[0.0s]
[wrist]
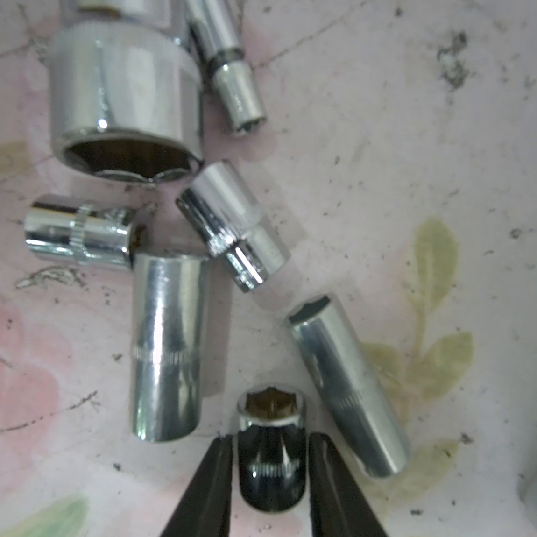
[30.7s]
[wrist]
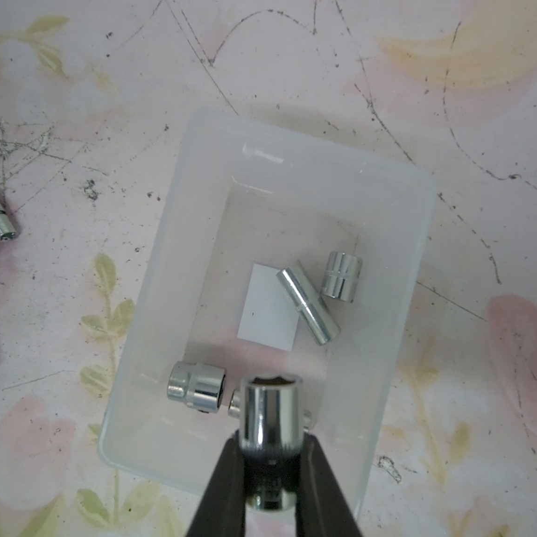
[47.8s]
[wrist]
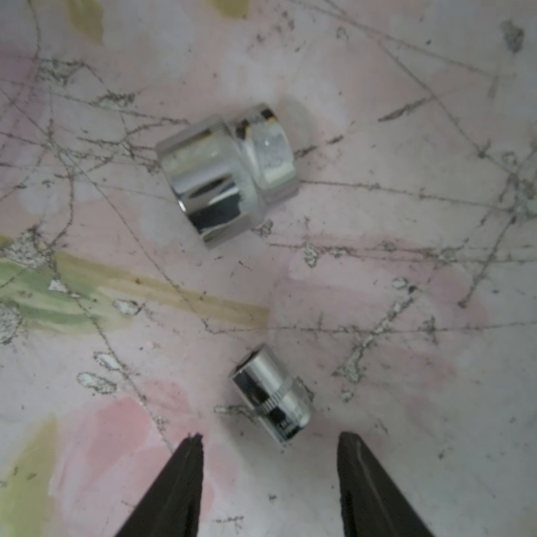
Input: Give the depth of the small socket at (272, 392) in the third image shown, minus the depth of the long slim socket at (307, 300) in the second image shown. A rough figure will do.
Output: -3 in
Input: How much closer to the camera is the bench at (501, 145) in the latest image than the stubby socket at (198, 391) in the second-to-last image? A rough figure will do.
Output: 3 in
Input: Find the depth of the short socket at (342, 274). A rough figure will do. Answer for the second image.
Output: approximately 7 in
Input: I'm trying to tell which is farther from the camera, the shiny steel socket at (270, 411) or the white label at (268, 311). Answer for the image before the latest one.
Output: the white label
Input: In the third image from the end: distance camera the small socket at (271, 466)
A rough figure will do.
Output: approximately 3 in
